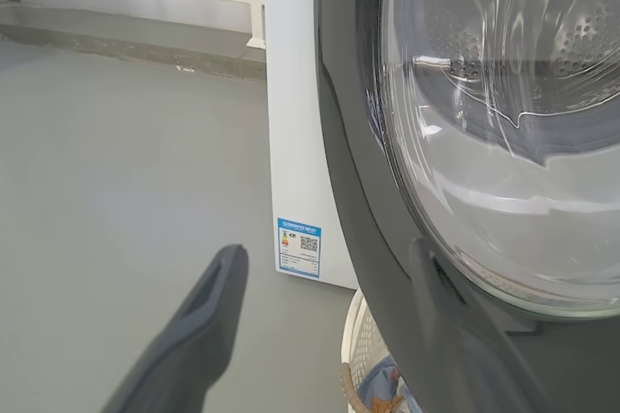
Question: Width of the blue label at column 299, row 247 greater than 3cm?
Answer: Yes

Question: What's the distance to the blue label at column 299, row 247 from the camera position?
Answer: That's 58.0cm.

